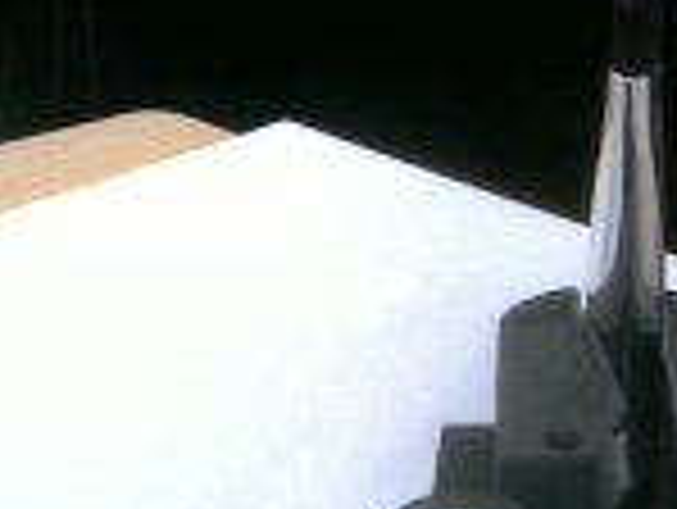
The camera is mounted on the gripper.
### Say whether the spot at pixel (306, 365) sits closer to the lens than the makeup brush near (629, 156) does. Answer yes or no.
no

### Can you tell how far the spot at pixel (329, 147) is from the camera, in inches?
25.2 inches

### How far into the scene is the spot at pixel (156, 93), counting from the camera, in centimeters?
155.1 centimeters

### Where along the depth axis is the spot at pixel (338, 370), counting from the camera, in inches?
15.9 inches

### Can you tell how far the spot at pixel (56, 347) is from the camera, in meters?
0.393 meters

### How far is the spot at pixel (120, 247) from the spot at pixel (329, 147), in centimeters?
20.0 centimeters

